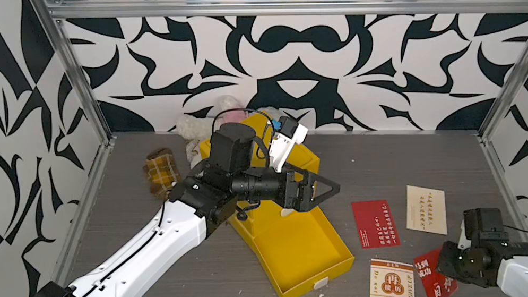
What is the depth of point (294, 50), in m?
1.057
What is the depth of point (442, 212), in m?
1.040
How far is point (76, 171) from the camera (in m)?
1.125
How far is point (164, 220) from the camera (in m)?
0.533
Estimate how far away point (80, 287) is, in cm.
44.7
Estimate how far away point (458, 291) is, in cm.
82.3
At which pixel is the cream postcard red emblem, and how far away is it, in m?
(392, 296), 0.904 m
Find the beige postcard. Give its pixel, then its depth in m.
(426, 213), 1.051 m
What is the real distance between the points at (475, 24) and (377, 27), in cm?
24.6
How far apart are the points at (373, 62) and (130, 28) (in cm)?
63.6
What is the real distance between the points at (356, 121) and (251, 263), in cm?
56.3
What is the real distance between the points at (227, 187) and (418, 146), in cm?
83.0
